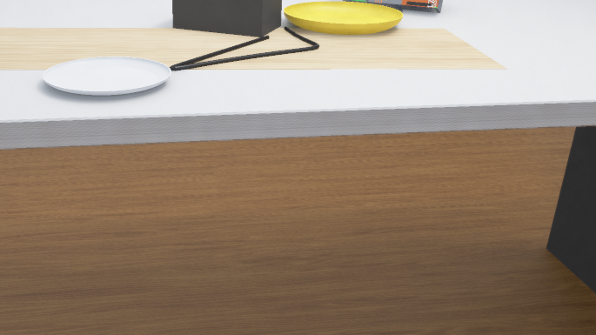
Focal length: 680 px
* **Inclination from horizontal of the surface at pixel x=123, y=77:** 0 deg
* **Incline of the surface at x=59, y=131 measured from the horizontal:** 90 deg
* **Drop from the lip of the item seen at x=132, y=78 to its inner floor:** 0.008 m
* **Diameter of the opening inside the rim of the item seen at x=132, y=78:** 0.135 m
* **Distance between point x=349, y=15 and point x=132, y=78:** 0.471 m
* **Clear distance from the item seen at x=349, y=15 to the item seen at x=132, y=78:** 0.280 m
